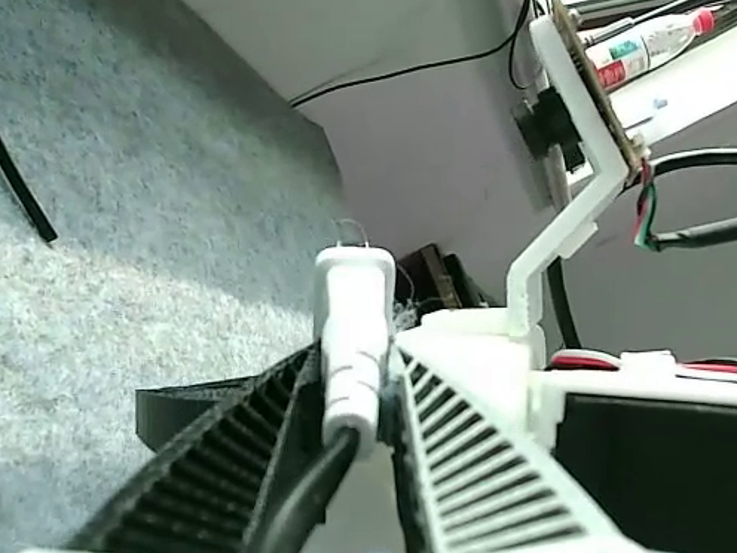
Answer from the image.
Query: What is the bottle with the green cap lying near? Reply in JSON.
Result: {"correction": "The bottle's cap is red or pink, not green.", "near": "the small camera on a white bracket"}
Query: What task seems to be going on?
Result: Handling a plug on a cable
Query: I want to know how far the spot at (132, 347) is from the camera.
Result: ~0.263 m
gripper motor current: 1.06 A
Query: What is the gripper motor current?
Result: The gripper motor current is 1.06 A.
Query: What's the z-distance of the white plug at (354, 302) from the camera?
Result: ~0.124 m
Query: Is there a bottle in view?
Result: Yes, there is a bottle near the top right.
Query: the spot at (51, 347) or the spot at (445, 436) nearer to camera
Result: the spot at (445, 436)
